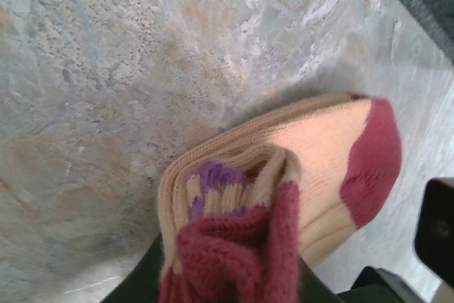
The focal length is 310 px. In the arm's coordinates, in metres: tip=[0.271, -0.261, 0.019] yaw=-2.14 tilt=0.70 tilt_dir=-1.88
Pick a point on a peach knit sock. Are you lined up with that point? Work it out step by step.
Peach knit sock: at (281, 187)
Where the gripper would land if lowered straight down: (194, 208)
Error right in the image ≈ 0.009 m
Error up in the image ≈ 0.018 m
Image right, in the arm's axes = (cos(yaw), sin(yaw)) = (cos(-2.14), sin(-2.14)) = (-0.539, -0.842)
Image up, in the arm's axes = (-sin(yaw), cos(yaw)) = (0.842, -0.539)
Move = error right × image right + error up × image up = 0.009 × (-0.539, -0.842) + 0.018 × (0.842, -0.539) = (0.010, -0.017) m
New position = tip + move = (0.271, -0.261) + (0.010, -0.017) = (0.281, -0.278) m
Length of the move = √(0.010² + (-0.017)²) = 0.01972 m
Lined up (within 0.02 m)? 0.01972 < 0.02, so yes
